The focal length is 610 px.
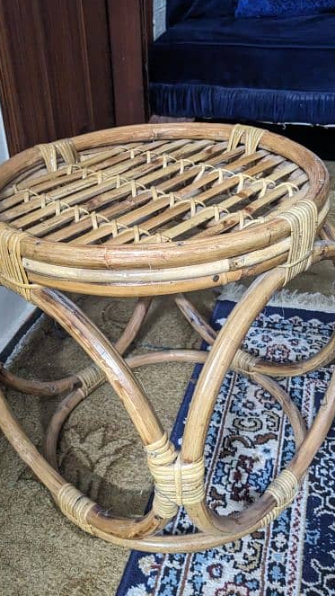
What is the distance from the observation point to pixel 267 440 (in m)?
0.82

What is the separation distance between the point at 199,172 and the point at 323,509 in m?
0.43

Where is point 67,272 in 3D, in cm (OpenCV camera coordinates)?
(-9, -2, 55)

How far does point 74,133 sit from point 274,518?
2.68 ft

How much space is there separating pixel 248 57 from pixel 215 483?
3.49 feet

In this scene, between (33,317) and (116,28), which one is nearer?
(33,317)

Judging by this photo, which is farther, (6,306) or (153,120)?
(153,120)

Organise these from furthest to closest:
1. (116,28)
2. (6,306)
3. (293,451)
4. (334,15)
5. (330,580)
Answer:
1. (334,15)
2. (116,28)
3. (6,306)
4. (293,451)
5. (330,580)

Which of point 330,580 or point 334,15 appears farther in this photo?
point 334,15

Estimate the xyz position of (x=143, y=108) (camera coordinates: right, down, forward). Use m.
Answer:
(-0.06, -0.45, 1.45)

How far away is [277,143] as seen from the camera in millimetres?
779

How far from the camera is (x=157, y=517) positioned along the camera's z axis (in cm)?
60

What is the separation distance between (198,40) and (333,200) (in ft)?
1.67

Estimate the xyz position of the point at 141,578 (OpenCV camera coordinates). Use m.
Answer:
(-0.03, 0.30, 0.66)

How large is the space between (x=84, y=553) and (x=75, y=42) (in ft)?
2.99

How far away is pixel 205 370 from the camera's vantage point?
0.56 m

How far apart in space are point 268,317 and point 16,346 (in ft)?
1.43

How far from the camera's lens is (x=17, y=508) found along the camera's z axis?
75cm

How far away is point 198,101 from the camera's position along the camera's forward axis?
1508mm

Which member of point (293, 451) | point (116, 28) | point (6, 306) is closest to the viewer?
point (293, 451)

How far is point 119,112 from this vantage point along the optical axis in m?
1.44

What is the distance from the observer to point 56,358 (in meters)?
1.01

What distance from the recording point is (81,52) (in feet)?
3.92
